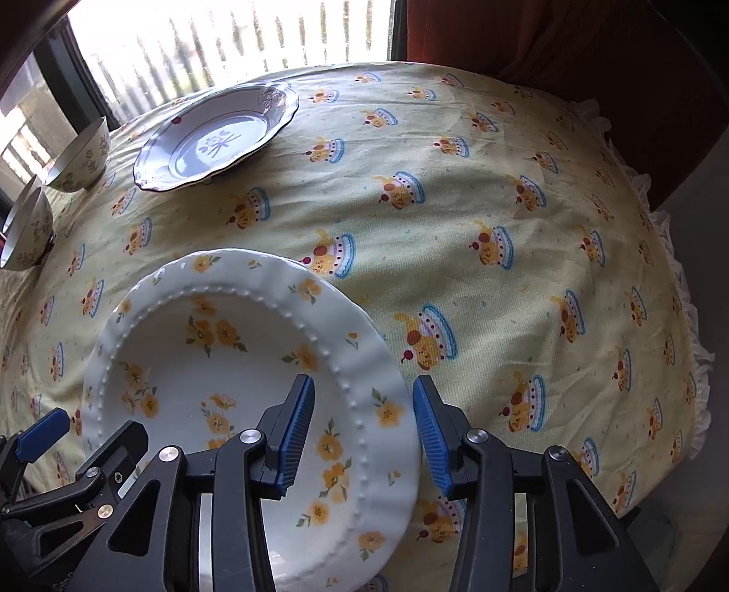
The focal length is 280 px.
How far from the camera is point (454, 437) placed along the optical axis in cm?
7.9

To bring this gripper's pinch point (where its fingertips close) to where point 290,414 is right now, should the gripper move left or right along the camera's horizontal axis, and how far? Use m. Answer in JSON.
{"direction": "left", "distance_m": 0.026}

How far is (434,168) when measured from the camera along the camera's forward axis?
20.7 centimetres

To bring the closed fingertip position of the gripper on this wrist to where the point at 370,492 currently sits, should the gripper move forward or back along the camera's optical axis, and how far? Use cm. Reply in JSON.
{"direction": "back", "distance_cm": 2.7}

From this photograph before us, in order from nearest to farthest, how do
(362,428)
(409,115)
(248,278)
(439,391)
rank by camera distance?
(362,428), (248,278), (439,391), (409,115)

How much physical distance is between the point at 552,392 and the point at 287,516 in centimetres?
18.0

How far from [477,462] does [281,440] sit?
60 millimetres

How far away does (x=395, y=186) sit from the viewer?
0.20 meters

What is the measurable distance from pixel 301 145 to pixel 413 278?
16.6cm

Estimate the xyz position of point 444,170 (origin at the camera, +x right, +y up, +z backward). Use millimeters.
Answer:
(69, 119, -206)

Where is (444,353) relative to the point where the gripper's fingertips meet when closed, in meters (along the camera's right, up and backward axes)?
(0.049, 0.012, -0.034)

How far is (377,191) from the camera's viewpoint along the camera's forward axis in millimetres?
197

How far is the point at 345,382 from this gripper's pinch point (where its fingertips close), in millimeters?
16

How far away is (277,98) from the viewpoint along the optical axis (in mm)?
214

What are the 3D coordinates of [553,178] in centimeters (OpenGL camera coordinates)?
(19.7, 13.8, -21.6)

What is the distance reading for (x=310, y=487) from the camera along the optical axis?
11.9cm

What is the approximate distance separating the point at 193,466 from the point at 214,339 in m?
0.09

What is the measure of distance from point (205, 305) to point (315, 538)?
0.438 feet

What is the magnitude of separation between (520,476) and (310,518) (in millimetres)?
103

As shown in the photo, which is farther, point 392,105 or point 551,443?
point 392,105

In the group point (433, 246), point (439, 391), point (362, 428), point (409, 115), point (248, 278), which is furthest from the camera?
point (409, 115)

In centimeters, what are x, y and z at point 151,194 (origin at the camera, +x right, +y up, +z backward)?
(-21.6, 12.1, -20.9)

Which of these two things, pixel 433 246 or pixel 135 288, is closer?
pixel 135 288

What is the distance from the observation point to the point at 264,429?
8.2 cm

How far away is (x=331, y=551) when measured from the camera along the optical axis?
94mm

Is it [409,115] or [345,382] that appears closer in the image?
[345,382]

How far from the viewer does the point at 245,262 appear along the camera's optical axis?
13.4 cm
